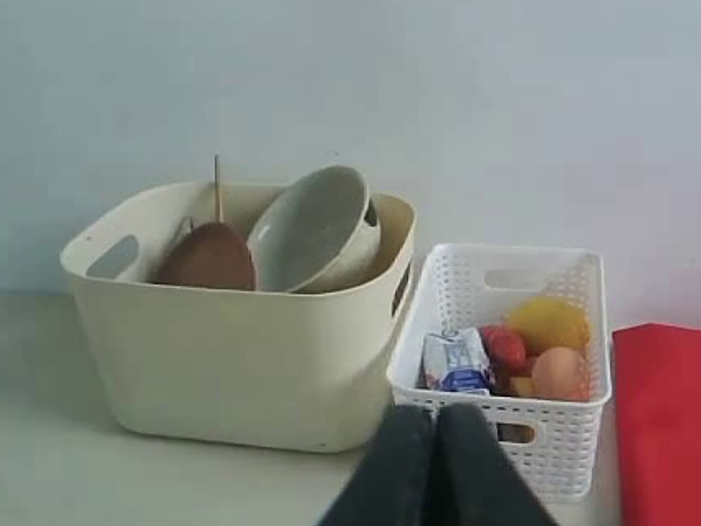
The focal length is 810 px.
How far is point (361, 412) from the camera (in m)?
0.585
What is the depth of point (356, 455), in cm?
60.2
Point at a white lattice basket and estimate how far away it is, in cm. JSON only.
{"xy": [470, 286], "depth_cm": 71.9}
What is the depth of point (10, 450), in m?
0.617
